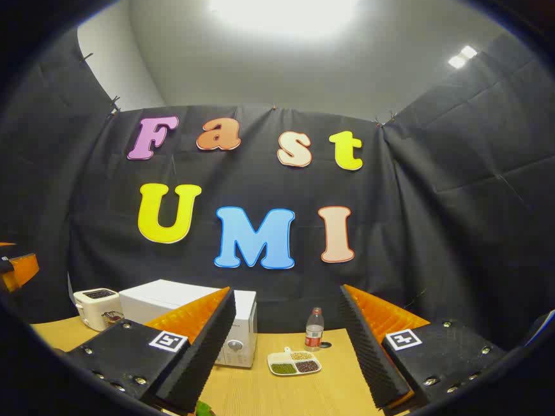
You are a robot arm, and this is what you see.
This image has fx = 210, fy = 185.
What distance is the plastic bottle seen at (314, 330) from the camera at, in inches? 23.0 inches
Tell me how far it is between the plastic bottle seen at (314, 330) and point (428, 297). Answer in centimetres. 52.9 centimetres
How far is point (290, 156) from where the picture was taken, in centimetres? 100.5 centimetres
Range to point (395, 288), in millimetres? 811 millimetres
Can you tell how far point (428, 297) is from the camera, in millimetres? 627 millimetres
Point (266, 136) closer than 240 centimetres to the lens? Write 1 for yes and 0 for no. 1
